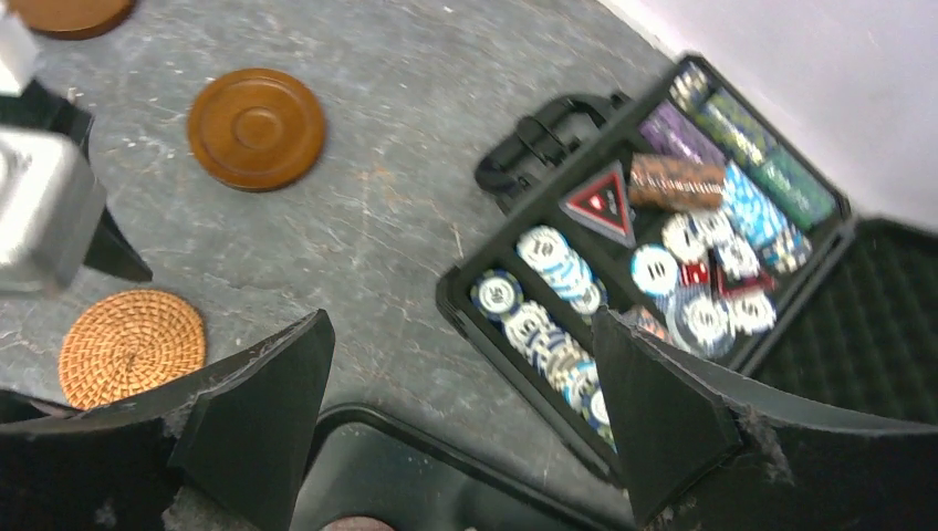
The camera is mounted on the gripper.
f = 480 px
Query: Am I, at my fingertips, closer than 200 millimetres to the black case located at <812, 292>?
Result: No.
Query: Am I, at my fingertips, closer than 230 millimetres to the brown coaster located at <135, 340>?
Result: No.
